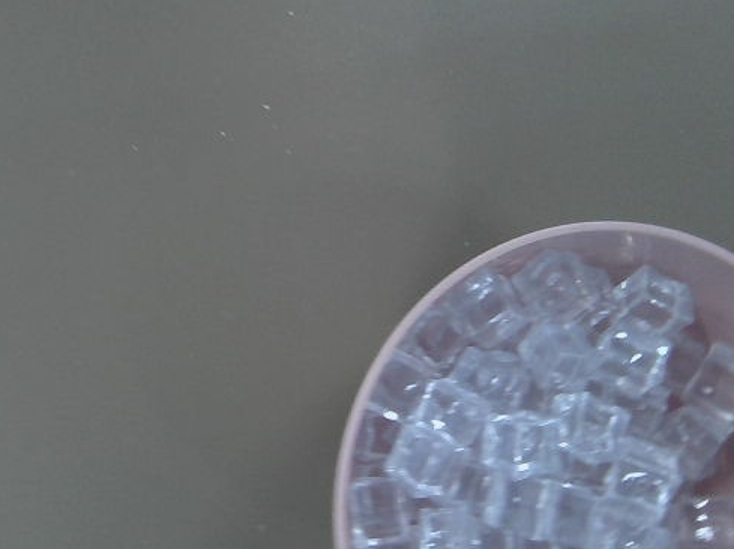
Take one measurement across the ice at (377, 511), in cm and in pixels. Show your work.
Physical size ~ 2.4 cm
Endpoints: (374, 479), (380, 543)
Size in the image = sqrt((380 - 374)**2 + (543 - 479)**2) = 64 px
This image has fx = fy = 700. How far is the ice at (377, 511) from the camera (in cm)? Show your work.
Distance = focal length * physical size / size in the image = 700 * 2.4 / 64 = 26.2 cm
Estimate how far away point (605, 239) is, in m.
0.269
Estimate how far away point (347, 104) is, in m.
0.349
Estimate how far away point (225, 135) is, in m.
0.343
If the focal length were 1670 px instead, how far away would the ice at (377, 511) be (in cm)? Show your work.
Distance = focal length * physical size / size in the image = 1670 * 2.4 / 64 = 62.6 cm
